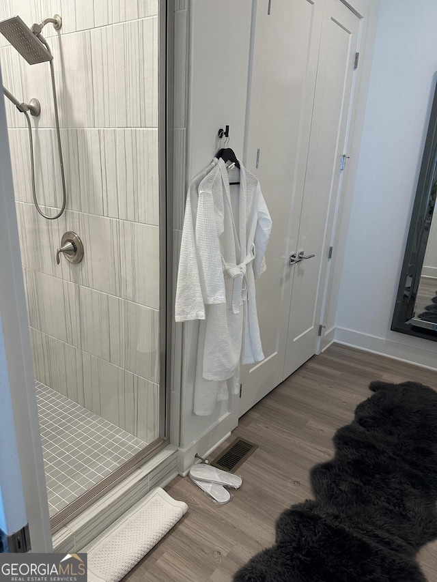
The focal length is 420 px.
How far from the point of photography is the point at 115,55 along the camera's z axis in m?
1.62

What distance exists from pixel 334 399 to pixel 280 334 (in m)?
0.55

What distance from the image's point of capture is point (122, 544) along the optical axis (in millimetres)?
1581

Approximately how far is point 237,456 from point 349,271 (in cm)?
192

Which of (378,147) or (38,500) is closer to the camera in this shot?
(38,500)

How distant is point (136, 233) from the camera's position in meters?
1.77

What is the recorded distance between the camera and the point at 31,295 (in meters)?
2.32

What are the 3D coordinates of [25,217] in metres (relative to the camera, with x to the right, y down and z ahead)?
(-1.02, -0.39, 2.19)

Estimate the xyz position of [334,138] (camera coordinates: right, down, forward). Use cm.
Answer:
(78, -102, 277)

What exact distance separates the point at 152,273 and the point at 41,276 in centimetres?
83

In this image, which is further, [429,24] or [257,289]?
[429,24]

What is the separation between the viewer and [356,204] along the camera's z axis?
3.29m

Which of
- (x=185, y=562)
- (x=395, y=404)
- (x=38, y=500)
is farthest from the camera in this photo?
(x=395, y=404)

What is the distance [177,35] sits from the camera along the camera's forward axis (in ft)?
4.88

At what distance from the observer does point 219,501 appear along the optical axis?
1840 millimetres

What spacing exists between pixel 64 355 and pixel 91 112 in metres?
1.26

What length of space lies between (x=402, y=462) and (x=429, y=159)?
6.67ft

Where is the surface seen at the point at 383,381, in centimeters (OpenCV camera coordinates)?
(118, 64, 297)

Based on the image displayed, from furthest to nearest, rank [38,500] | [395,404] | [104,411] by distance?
[395,404]
[104,411]
[38,500]

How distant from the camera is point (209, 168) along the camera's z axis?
1641mm

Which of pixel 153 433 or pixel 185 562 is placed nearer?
pixel 185 562

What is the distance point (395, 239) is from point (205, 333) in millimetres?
2027

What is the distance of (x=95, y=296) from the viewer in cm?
204
